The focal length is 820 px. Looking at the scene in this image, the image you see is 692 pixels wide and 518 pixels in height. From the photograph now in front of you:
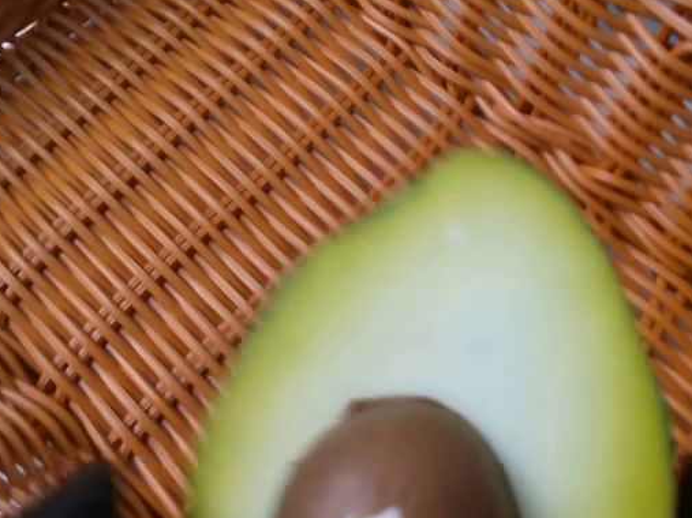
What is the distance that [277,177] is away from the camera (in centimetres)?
22.7

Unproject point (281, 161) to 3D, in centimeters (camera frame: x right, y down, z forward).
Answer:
(-1.8, -2.7, 22.8)

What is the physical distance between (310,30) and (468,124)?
55 millimetres

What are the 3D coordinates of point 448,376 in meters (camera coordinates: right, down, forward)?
(0.012, 0.014, 0.095)

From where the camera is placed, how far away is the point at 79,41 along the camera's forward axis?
246 mm

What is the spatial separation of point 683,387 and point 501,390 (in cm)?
12.3

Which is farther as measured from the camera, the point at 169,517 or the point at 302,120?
the point at 302,120

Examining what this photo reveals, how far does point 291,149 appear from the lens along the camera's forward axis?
0.230 m

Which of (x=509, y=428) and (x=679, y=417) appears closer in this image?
(x=509, y=428)

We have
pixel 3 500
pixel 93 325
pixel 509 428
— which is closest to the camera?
pixel 509 428

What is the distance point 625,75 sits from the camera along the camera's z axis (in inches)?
7.58

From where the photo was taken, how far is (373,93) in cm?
23.3

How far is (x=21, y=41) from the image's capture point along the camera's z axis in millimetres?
247

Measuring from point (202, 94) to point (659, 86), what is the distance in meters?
0.123

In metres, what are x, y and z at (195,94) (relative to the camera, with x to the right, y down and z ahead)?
(-0.043, -0.047, 0.238)

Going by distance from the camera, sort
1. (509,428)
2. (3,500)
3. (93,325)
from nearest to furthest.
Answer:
(509,428) → (3,500) → (93,325)

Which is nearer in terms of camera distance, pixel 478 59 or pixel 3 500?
pixel 3 500

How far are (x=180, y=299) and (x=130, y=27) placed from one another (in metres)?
0.085

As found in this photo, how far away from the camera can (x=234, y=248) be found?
0.727 feet

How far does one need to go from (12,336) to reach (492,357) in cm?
16.5

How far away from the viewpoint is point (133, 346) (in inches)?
8.47

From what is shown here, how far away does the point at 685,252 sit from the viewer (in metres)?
0.202

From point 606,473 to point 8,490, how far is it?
15.0 centimetres
